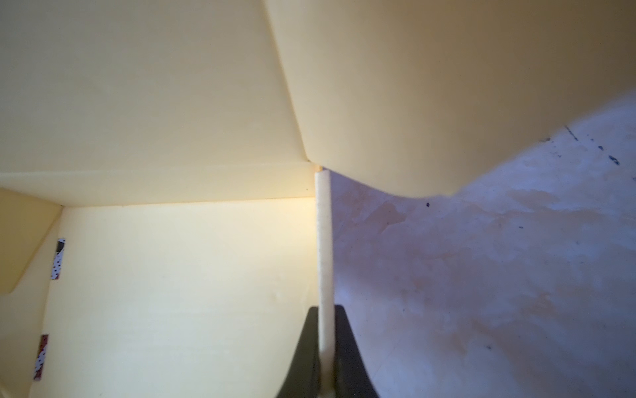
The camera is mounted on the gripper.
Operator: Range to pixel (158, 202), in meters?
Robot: 0.133 meters from the camera.
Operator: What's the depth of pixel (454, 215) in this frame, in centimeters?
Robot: Pixel (454, 215) sits about 19.2 centimeters away.
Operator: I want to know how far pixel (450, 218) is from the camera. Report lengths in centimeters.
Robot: About 19.3 centimeters.
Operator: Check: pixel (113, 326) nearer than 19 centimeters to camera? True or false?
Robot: True
